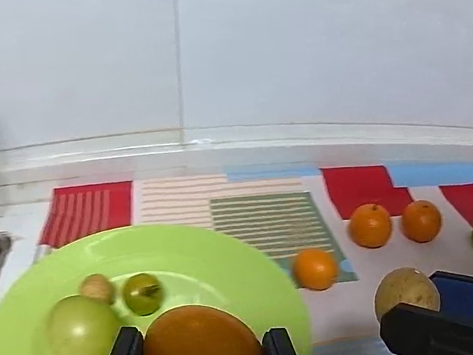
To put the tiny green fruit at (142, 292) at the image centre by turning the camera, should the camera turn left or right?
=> left
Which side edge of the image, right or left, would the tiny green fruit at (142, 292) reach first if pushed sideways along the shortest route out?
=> left
